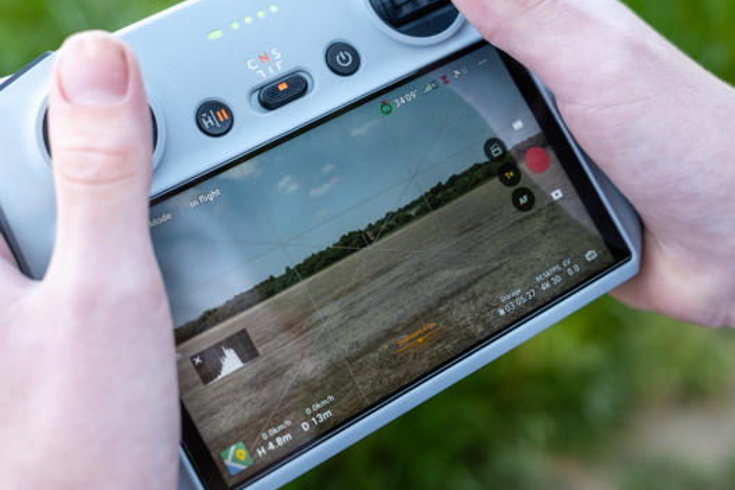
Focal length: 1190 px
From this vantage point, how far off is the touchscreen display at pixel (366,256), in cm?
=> Around 31.0 centimeters.
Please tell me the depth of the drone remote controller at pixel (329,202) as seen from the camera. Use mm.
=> 308 millimeters from the camera.
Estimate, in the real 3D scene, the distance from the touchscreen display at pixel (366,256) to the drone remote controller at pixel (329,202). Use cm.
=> ~1.7 centimeters
